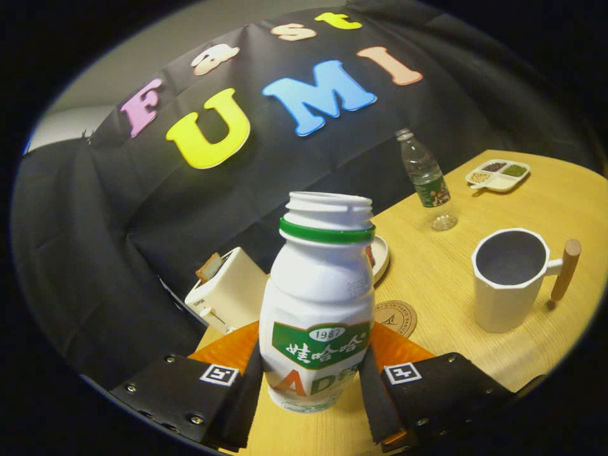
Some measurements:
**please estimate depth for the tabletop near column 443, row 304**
~20.3 cm.

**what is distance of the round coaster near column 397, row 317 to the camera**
~23.3 cm.

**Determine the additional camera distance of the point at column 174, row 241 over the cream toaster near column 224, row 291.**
~35.7 cm.

